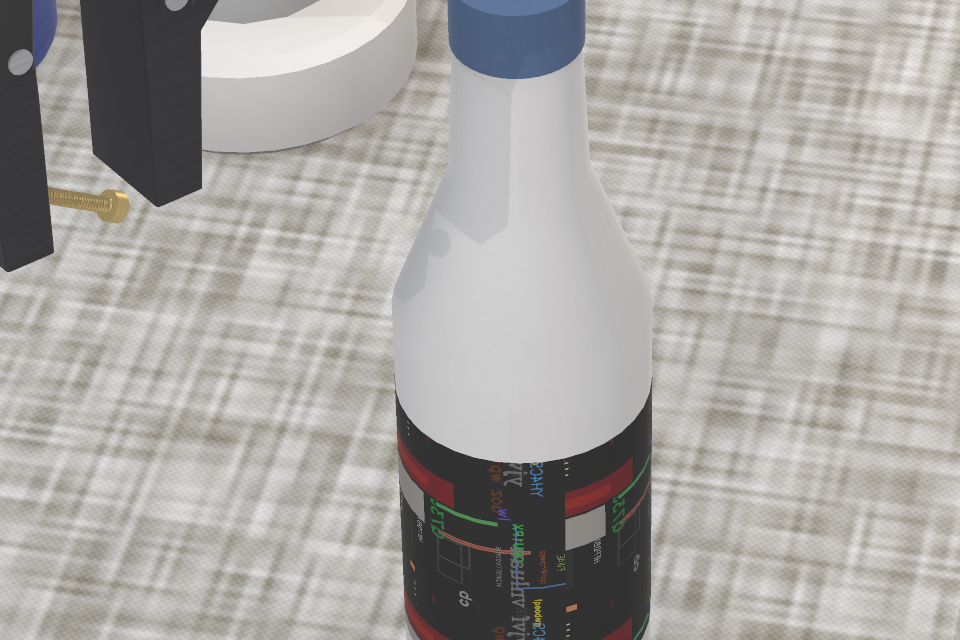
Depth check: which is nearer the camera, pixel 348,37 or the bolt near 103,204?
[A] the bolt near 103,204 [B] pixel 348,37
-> A
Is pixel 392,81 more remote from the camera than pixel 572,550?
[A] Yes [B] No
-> A
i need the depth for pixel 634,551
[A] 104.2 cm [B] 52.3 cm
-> A
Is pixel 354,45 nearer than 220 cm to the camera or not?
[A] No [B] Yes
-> B
